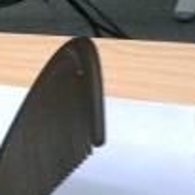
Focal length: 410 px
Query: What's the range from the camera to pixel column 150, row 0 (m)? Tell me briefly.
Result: The distance between the lens and pixel column 150, row 0 is 1.540 metres.
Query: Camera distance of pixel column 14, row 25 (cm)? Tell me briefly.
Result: In this image, the depth of pixel column 14, row 25 is roughly 158.9 centimetres.
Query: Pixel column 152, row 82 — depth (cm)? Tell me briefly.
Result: Looking through the camera, pixel column 152, row 82 is about 39.0 centimetres away.
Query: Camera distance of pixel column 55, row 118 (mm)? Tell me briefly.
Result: In camera coordinates, pixel column 55, row 118 has a depth of 122 millimetres.
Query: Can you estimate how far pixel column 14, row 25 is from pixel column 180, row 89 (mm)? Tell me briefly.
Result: Taking depth into account, pixel column 180, row 89 and pixel column 14, row 25 are 1305 millimetres apart.
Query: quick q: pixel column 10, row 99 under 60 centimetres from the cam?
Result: Yes.
